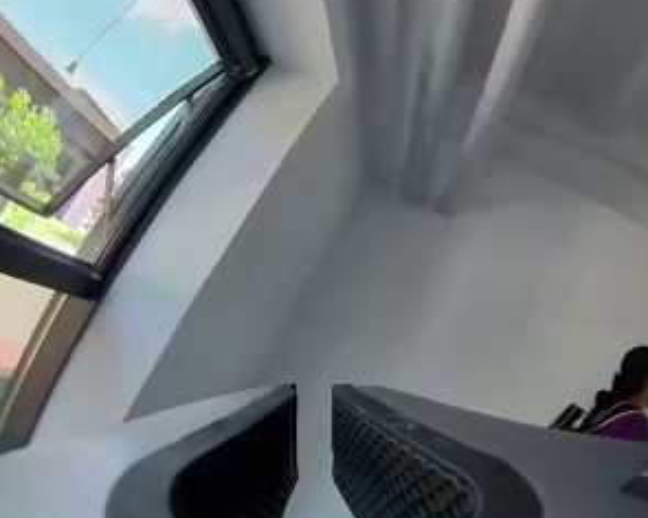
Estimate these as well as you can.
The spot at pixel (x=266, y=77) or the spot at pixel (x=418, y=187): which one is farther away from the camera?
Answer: the spot at pixel (x=418, y=187)
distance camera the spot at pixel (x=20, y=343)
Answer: approximately 73.3 centimetres
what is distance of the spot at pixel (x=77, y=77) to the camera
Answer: approximately 57.5 centimetres
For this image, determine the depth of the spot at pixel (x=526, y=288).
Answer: approximately 161.2 centimetres
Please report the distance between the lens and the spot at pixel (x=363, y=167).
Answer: approximately 163.9 centimetres
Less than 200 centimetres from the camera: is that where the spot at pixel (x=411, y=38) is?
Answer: yes
